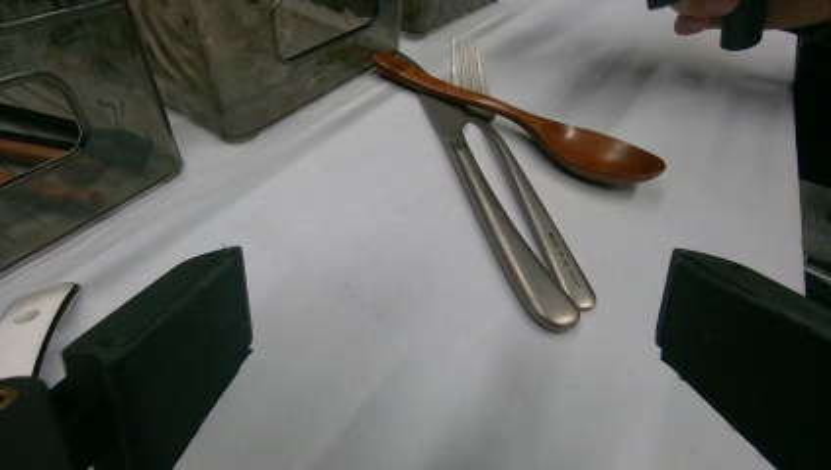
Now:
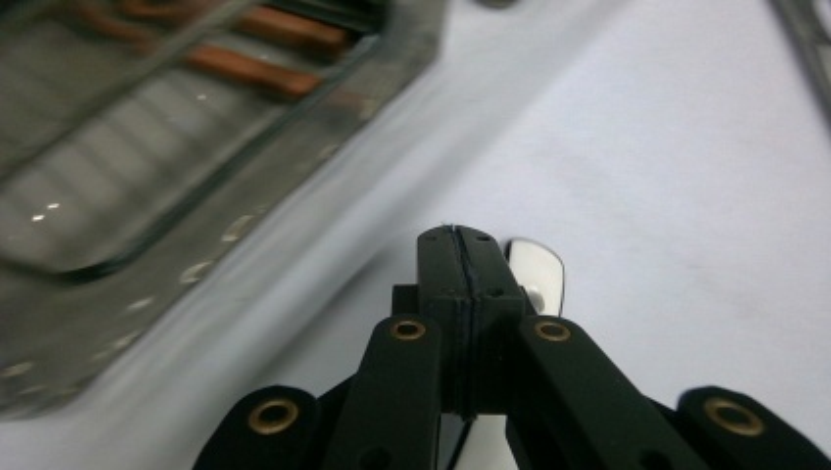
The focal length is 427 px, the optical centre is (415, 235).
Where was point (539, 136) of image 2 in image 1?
[244, 214]
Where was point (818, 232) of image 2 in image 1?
[446, 258]
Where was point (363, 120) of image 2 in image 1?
[106, 209]
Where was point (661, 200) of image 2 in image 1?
[329, 247]
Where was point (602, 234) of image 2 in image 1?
[276, 271]
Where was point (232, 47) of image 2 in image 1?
[16, 174]
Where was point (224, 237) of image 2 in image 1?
out of view
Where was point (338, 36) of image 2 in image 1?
[93, 160]
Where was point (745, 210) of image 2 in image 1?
[393, 248]
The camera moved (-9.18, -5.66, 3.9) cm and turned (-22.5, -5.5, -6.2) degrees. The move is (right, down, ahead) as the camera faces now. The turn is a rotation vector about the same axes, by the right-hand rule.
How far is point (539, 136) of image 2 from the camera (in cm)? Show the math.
Match in image 1: (244, 214)
Lens distortion: small
With the camera's turn undone = (244, 214) rotated by (22.5, 5.5, 6.2) degrees = (287, 19)
Parallax in x = 287 - 539 = -252 px
Pixels from centre = 287 - 415 = -128 px
Depth = (focal length × move right - pixels from centre × move ahead) / parallax = (427 × (-9.18) - (-128) × 3.9) / (-252) = (-3919.86 - (-499.2)) / (-252) = -3420.66 / (-252) = 13.6 cm
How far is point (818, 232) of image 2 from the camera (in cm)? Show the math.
Match in image 1: (446, 258)
Lens distortion: small
With the camera's turn undone = (446, 258) rotated by (22.5, 5.5, 6.2) degrees = (498, 90)
Parallax in x = 498 - 818 = -320 px
Pixels from centre = 498 - 415 = 83 px
Depth = (focal length × move right - pixels from centre × move ahead) / parallax = (427 × (-9.18) - 83 × 3.9) / (-320) = (-3919.86 - 323.7) / (-320) = -4243.56 / (-320) = 13.3 cm
